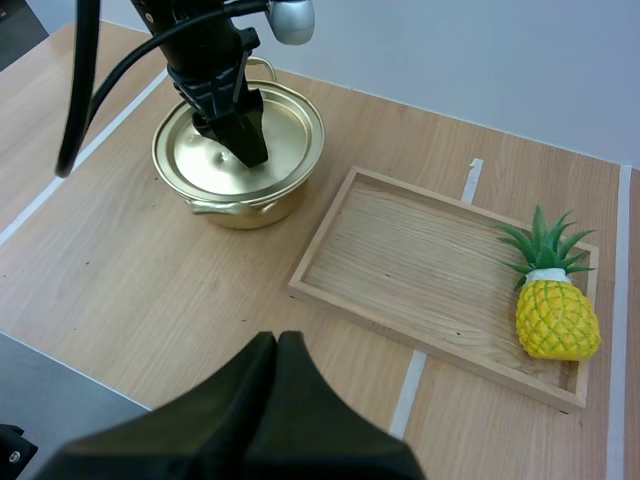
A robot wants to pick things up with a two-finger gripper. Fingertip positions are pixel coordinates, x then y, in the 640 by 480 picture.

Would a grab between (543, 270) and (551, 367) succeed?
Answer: No

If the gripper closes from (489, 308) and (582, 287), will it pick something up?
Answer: Yes

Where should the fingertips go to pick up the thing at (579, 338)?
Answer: [[489, 286], [589, 292]]

